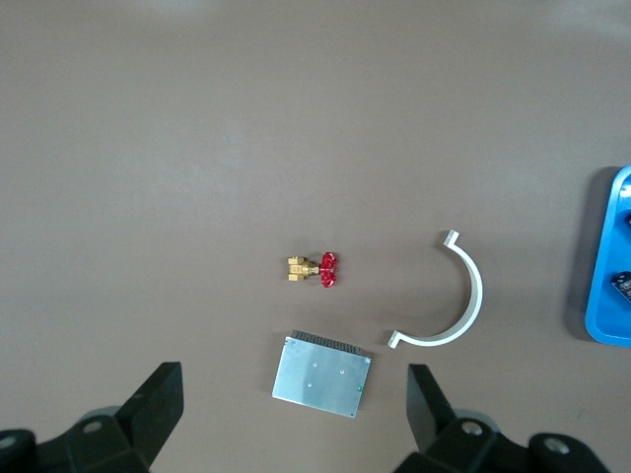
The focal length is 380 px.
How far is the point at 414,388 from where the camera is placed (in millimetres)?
139

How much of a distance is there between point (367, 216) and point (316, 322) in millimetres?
183

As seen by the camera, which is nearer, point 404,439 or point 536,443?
point 536,443

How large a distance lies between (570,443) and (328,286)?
1.536ft

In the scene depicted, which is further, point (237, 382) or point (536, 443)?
point (237, 382)

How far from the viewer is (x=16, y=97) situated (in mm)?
593

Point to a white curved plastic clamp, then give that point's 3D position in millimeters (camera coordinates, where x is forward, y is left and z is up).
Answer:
(477, 291), at (558, -233, -74)

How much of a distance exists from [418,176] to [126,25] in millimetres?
500

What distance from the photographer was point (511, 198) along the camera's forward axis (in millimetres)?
569

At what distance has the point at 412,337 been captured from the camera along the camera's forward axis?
1.916ft

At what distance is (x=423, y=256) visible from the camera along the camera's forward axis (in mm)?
583

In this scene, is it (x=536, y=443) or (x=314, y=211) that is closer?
(x=536, y=443)

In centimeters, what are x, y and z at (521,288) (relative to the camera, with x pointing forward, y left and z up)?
(57.9, -30.8, -7.3)

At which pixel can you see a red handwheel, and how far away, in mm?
[329,269], 556 mm

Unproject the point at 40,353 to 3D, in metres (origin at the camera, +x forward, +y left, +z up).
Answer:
(0.626, 0.459, -0.186)

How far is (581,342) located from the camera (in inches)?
22.88

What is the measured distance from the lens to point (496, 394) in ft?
1.950

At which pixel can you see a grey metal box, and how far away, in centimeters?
(321, 374), 56.7 centimeters

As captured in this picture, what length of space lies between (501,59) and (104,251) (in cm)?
67.5

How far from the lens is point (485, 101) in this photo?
0.560 metres
